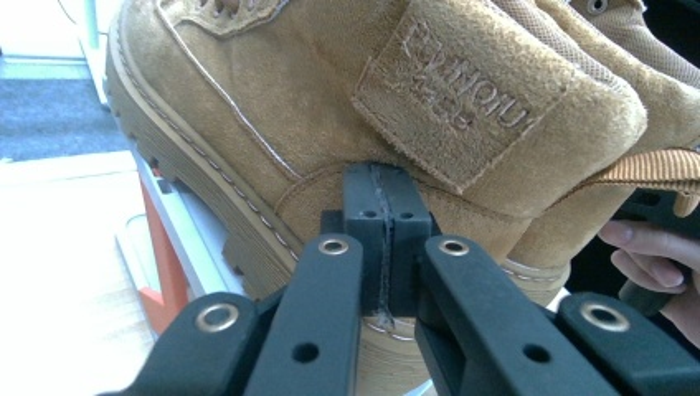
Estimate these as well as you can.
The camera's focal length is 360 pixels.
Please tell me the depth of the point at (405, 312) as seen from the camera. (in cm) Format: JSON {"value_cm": 9.0}
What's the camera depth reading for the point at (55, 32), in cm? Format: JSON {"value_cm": 137.3}
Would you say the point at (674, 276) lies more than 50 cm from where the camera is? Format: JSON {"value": false}
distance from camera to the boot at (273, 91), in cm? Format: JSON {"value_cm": 14.1}
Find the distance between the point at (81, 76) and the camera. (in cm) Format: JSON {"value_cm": 128.3}
